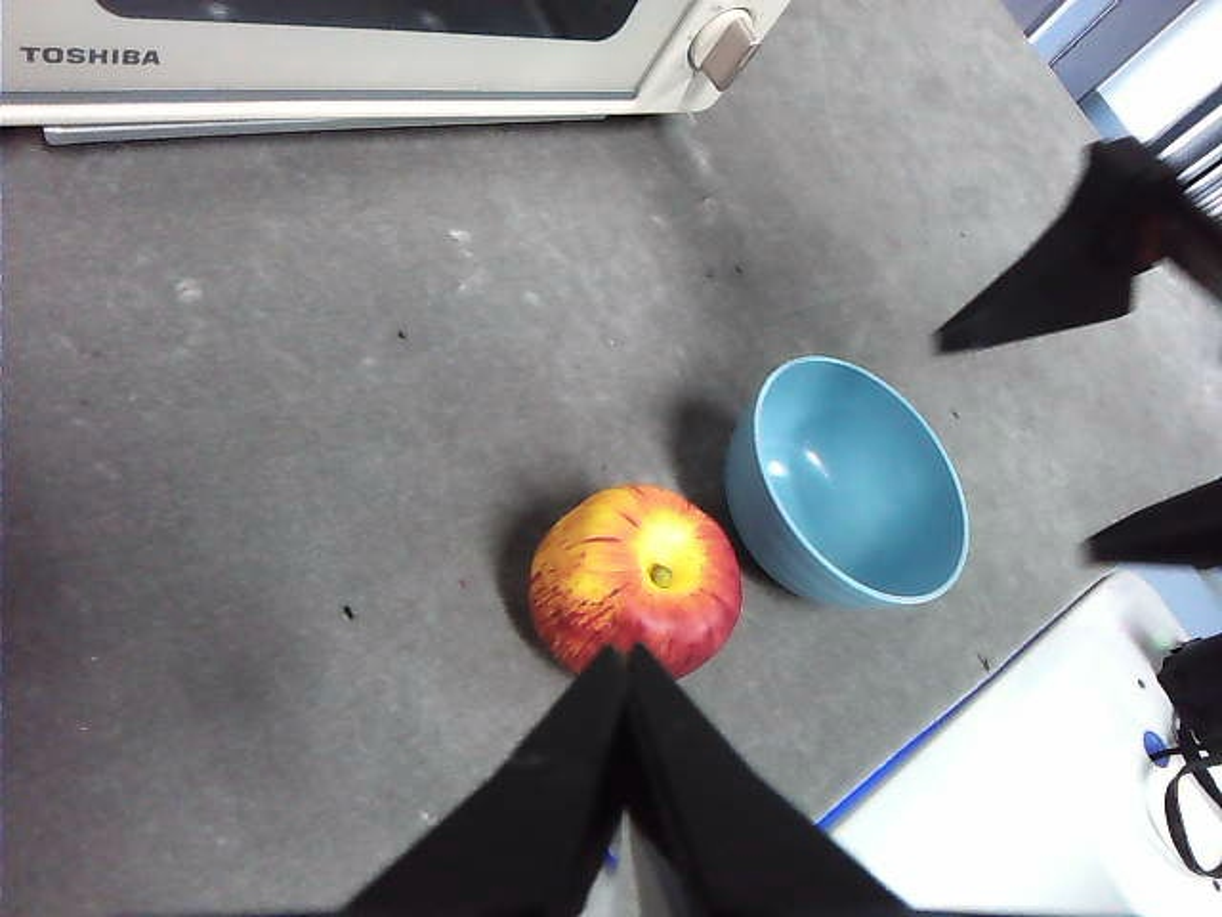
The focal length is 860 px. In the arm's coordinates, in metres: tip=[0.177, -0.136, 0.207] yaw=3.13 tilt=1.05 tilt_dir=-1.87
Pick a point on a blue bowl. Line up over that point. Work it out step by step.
Blue bowl: pixel (850, 480)
Spot straight below the gripper: (349, 893)
Error right in the image ~ 0.214 m
Error up in the image ~ 0.204 m
Image right, in the arm's axes = (cos(yaw), sin(yaw)) = (cos(3.13), sin(3.13)) = (-1.000, 0.012)
Image up, in the arm's axes = (-sin(yaw), cos(yaw)) = (-0.012, -1.000)
Move = error right * image right + error up * image up = 0.214 * (-1.000, 0.012) + 0.204 * (-0.012, -1.000) = (-0.216, -0.201) m
Target = tip + move = (0.177, -0.136) + (-0.216, -0.201) = (-0.039, -0.337) m
Distance to move = sqrt((-0.216)**2 + (-0.201)**2) = 0.295 m
Lined up already (within 0.02 m)? 0.295 >= 0.02, so no
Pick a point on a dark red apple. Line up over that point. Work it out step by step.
Dark red apple: pixel (636, 577)
Spot straight below the gripper: (349, 893)
Error right in the image ~ 0.069 m
Error up in the image ~ 0.095 m
Image right, in the arm's axes = (cos(yaw), sin(yaw)) = (cos(3.13), sin(3.13)) = (-1.000, 0.012)
Image up, in the arm's axes = (-sin(yaw), cos(yaw)) = (-0.012, -1.000)
Move = error right * image right + error up * image up = 0.069 * (-1.000, 0.012) + 0.095 * (-0.012, -1.000) = (-0.070, -0.094) m
Target = tip + move = (0.177, -0.136) + (-0.070, -0.094) = (0.107, -0.230) m
Distance to move = sqrt((-0.070)**2 + (-0.094)**2) = 0.117 m
Lined up already (within 0.02 m)? 0.117 >= 0.02, so no
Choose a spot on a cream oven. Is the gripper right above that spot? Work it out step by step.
Cream oven: pixel (382, 65)
Spot straight below the gripper: (349, 893)
Error right in the image ~ -0.055 m, ignoring height (the point only appears right of the landing spot because of the viewpoint)
Error up in the image ~ 0.298 m
Image right, in the arm's axes = (cos(yaw), sin(yaw)) = (cos(3.13), sin(3.13)) = (-1.000, 0.012)
Image up, in the arm's axes = (-sin(yaw), cos(yaw)) = (-0.012, -1.000)
Move = error right * image right + error up * image up = -0.055 * (-1.000, 0.012) + 0.298 * (-0.012, -1.000) = (0.051, -0.299) m
Target = tip + move = (0.177, -0.136) + (0.051, -0.299) = (0.228, -0.435) m
Distance to move = sqrt(0.051**2 + (-0.299)**2) = 0.303 m
Lined up (within 0.02 m)? 0.303 >= 0.02, so no
